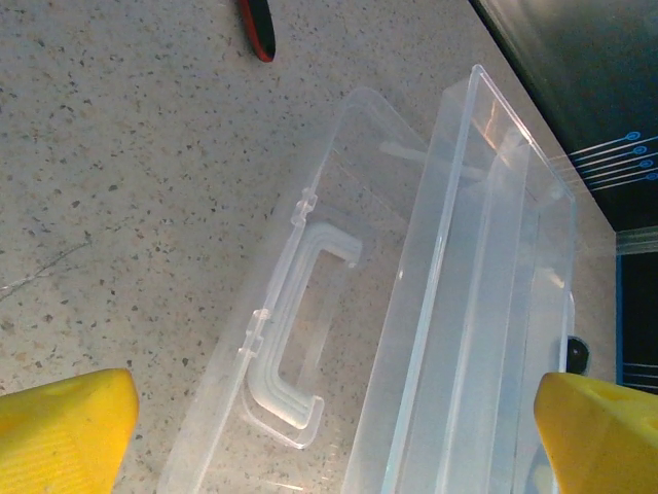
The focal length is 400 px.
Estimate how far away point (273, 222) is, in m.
0.260
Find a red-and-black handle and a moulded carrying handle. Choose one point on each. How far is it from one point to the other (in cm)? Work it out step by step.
Red-and-black handle: pixel (257, 20), depth ≈ 25.2 cm
Moulded carrying handle: pixel (298, 407), depth ≈ 25.1 cm
Offset in the image plane ≈ 24.6 cm
Depth offset = 25.2 − 25.1 = 0.1 cm
Distance = √(offset in the image plane² + depth offset²) = √(24.6² + 0.1²) = 24.6 cm
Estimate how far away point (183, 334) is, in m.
0.213
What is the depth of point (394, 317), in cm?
15.5
